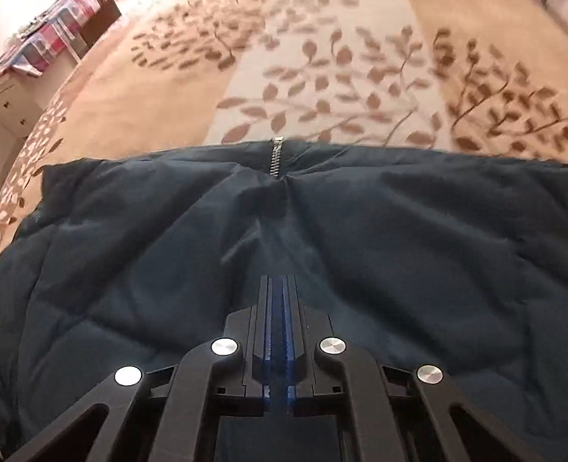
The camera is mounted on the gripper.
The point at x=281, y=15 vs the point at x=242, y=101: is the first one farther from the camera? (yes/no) yes
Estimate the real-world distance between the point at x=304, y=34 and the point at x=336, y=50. about 0.065 meters
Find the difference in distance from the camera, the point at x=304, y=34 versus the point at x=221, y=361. about 0.303 meters
